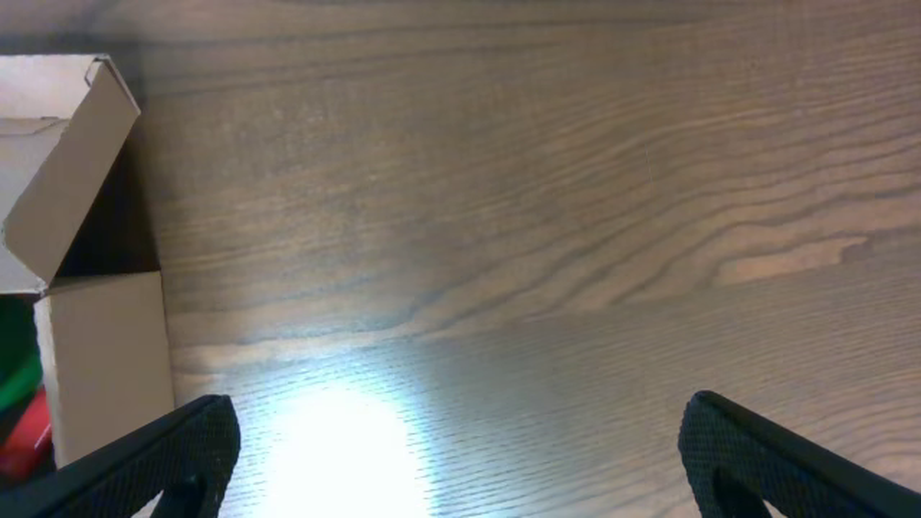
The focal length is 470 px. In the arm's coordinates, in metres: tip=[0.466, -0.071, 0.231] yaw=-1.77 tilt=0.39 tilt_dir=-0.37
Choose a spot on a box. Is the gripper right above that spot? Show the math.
Box: pixel (55, 107)
Going straight down, the gripper lands at: (434, 289)
Gap right in the picture ≈ -0.244 m
Gap up in the picture ≈ 0.120 m
Picture right, in the arm's axes = (cos(yaw), sin(yaw)) = (cos(-1.77), sin(-1.77)) = (-0.198, -0.980)
Picture up, in the arm's axes = (-sin(yaw), cos(yaw)) = (0.980, -0.198)
Move = gap right × picture right + gap up × picture up = -0.244 × (-0.198, -0.980) + 0.120 × (0.980, -0.198) = (0.166, 0.215) m
New position = tip + move = (0.466, -0.071) + (0.166, 0.215) = (0.632, 0.144) m
Length of the move = √(0.166² + 0.215²) = 0.272 m
Lined up (within 0.02 m)? 0.272 ≥ 0.02, so no
